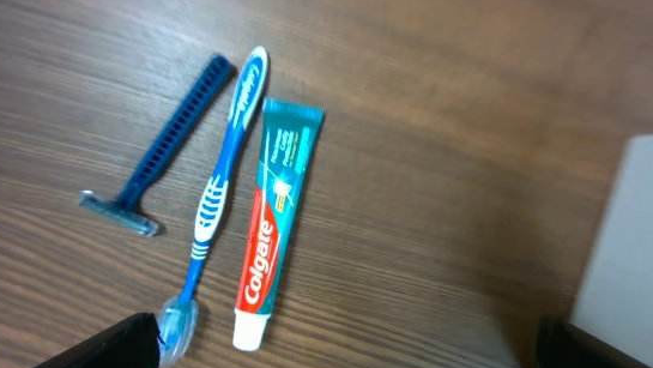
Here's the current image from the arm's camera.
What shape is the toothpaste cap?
The toothpaste cap is roughly cylindrical.

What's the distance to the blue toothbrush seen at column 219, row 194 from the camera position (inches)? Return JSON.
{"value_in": 8.9}

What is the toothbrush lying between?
The toothbrush is lying between the razor and the toothpaste tube.

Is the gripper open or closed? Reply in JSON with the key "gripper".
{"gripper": "open"}

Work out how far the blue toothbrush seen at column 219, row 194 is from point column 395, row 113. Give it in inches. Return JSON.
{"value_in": 4.5}

